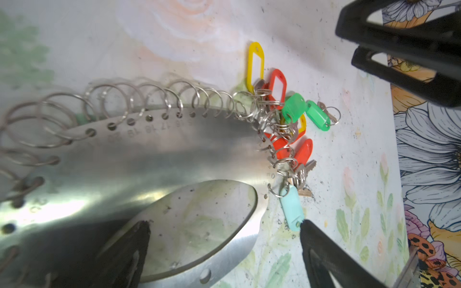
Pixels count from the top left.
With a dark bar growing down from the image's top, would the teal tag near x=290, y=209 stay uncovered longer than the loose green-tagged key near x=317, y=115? Yes
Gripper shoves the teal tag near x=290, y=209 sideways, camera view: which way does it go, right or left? Right
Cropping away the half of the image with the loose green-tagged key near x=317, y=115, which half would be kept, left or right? Left
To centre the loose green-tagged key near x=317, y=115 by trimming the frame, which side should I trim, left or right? Left
